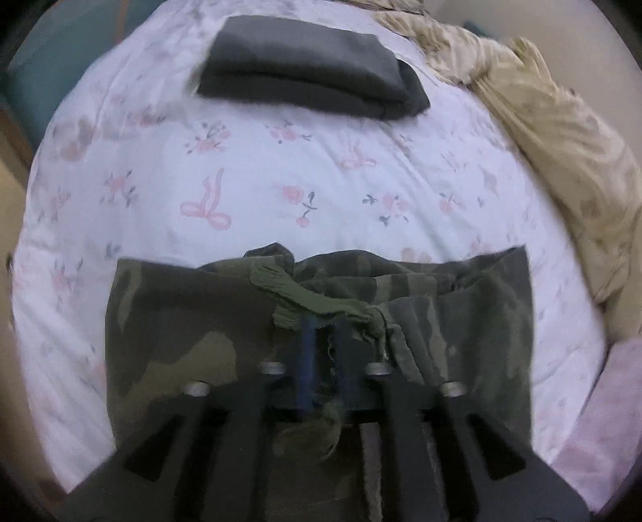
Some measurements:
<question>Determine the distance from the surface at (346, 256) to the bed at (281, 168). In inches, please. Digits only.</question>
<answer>4.4</answer>
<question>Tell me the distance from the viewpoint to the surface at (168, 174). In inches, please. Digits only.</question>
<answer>7.7</answer>
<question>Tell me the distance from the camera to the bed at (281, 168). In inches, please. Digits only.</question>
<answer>9.2</answer>
